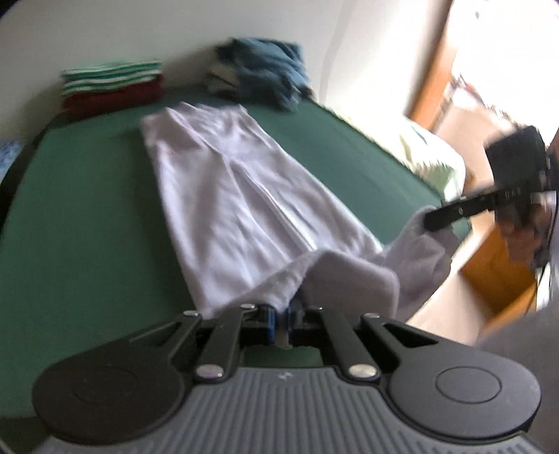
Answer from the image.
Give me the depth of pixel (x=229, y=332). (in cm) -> Somewhere near 8.1 centimetres.
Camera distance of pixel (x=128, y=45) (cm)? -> Its depth is about 48.8 centimetres.
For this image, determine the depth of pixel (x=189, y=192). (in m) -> 0.328 metres, roughly.
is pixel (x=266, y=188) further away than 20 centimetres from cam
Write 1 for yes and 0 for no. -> 1
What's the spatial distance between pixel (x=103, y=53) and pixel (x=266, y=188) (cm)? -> I get 66.4 centimetres.
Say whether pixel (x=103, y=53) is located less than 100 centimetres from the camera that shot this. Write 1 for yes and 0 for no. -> 1
